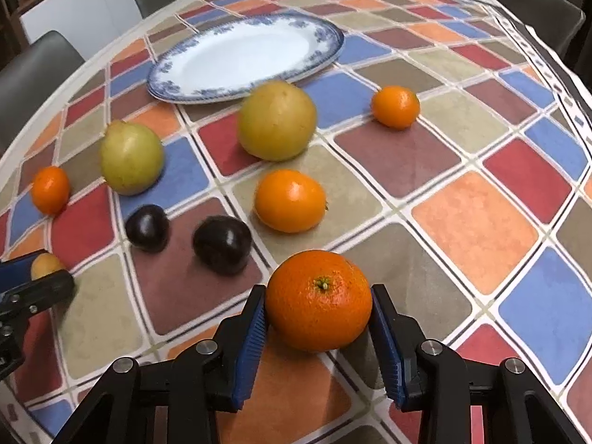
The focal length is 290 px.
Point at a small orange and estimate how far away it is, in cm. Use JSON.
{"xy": [317, 301], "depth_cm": 9.7}
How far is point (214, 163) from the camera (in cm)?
19.0
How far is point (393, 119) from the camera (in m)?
0.189
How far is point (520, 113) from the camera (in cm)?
22.0
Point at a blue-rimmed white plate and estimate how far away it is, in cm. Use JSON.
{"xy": [225, 60], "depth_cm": 27.5}
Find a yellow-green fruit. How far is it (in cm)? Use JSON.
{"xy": [278, 115], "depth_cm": 15.4}
